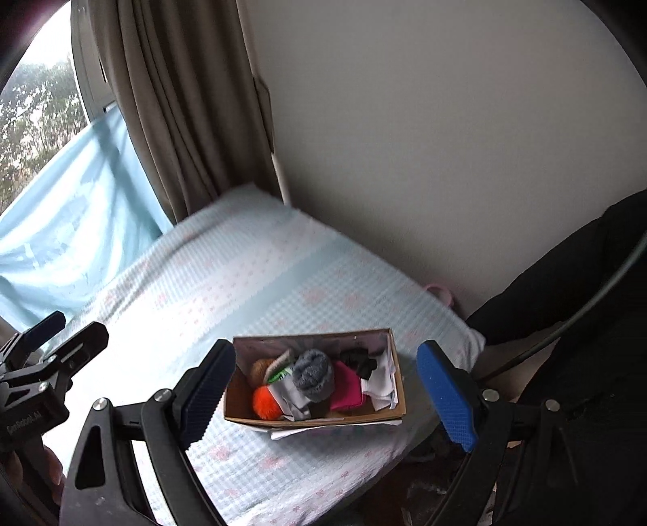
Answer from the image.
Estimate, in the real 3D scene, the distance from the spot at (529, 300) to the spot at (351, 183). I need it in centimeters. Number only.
63.9

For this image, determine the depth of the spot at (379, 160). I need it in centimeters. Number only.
63.7

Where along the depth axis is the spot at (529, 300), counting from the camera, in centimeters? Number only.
39.2

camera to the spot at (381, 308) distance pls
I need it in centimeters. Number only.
59.8

